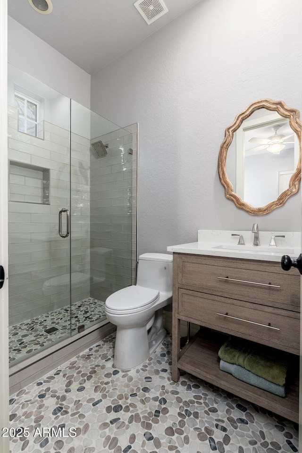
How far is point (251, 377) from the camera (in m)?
1.146
